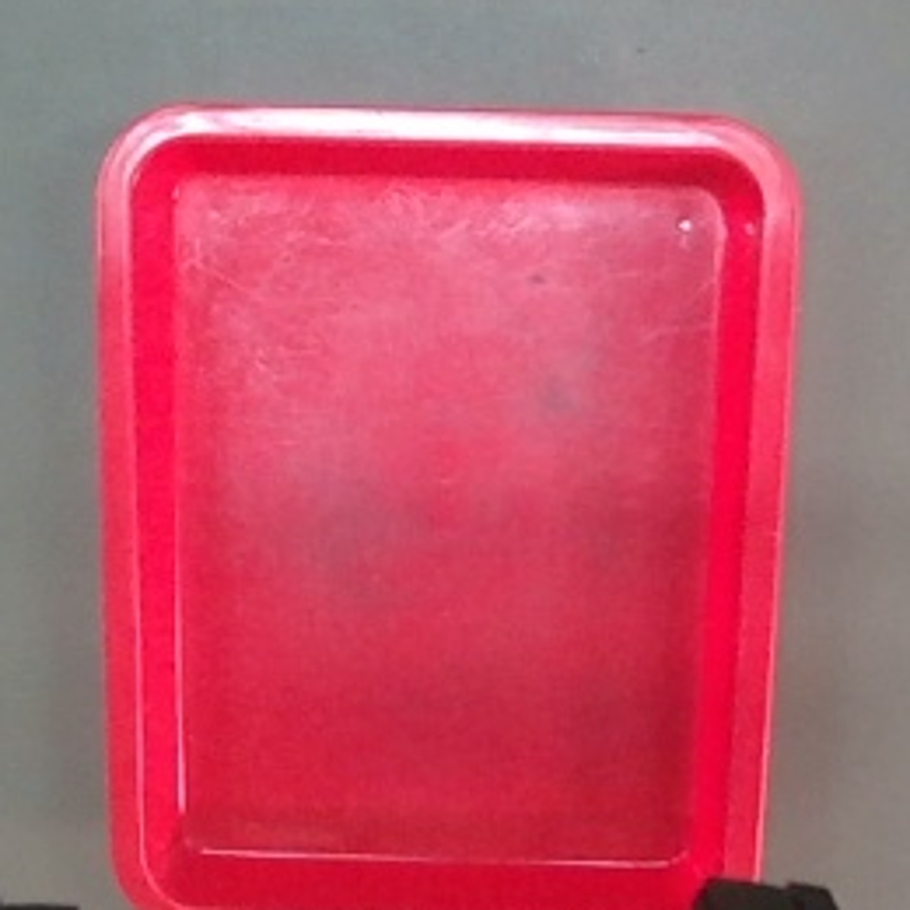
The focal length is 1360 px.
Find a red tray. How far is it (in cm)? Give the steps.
Position in the image: (442, 376)
Endpoints: (103, 520), (778, 534)
Apparent size = √((778 - 103)² + (534 - 520)²) = 675 px
Real size ≈ 26.4 cm
Distance = focal length · real size / apparent size = 1360 · 26.4 / 675 = 53.2 cm
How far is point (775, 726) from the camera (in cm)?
56.8
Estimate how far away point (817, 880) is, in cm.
57.9
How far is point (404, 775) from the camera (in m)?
0.573
